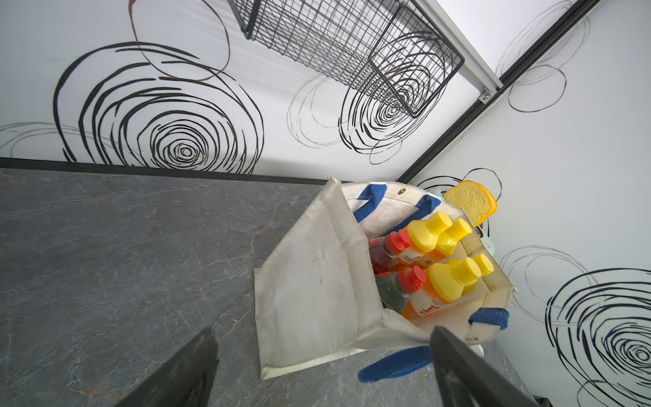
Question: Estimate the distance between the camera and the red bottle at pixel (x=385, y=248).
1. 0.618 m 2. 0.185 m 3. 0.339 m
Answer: 3. 0.339 m

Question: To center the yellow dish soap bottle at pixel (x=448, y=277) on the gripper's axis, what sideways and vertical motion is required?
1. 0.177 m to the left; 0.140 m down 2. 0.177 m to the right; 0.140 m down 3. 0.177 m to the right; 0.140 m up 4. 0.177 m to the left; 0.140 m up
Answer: 2. 0.177 m to the right; 0.140 m down

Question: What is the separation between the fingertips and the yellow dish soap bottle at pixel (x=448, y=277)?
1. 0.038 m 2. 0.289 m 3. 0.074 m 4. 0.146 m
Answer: 2. 0.289 m

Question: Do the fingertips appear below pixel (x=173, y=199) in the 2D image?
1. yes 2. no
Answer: 1. yes

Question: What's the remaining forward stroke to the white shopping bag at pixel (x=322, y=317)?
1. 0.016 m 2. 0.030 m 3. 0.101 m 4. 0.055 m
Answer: 3. 0.101 m

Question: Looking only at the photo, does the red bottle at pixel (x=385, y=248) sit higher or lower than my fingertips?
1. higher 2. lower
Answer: 1. higher

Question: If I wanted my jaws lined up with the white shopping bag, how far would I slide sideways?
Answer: 0.001 m to the left

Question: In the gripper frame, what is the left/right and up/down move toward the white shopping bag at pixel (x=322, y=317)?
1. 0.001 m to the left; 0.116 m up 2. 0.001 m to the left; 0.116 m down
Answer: 2. 0.001 m to the left; 0.116 m down

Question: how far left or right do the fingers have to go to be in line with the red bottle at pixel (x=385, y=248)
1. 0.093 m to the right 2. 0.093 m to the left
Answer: 1. 0.093 m to the right

